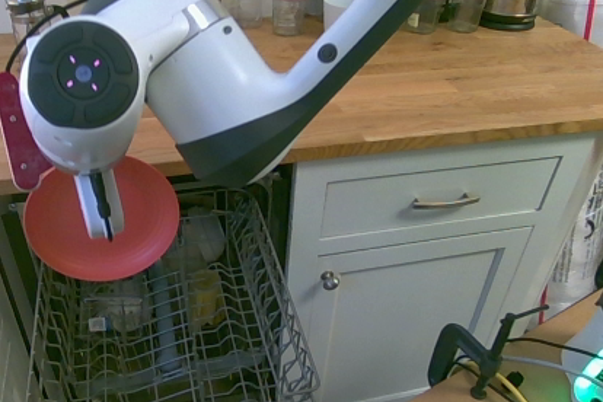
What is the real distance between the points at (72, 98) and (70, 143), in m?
0.038
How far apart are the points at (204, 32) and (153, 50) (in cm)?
4.9
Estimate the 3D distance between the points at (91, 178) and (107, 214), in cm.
3.6
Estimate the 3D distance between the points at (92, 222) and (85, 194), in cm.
2.7
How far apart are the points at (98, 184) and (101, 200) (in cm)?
1.5
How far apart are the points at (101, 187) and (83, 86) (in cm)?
16.6
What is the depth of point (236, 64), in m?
0.422
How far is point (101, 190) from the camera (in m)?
0.518
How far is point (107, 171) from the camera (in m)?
0.536
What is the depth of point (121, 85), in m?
0.365
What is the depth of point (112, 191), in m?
0.537
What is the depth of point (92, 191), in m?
0.518
